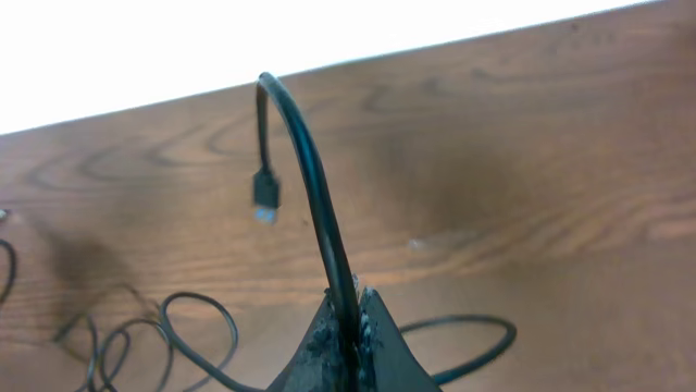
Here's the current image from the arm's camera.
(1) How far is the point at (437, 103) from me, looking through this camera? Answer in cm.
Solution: 50.4 cm.
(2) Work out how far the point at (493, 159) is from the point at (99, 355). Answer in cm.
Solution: 54.4 cm.
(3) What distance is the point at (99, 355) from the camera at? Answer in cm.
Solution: 41.8 cm.
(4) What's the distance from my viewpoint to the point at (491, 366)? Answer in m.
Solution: 0.366 m.
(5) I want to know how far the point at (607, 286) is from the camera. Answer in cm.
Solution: 38.3 cm.
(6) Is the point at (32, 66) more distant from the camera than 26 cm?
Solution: Yes.
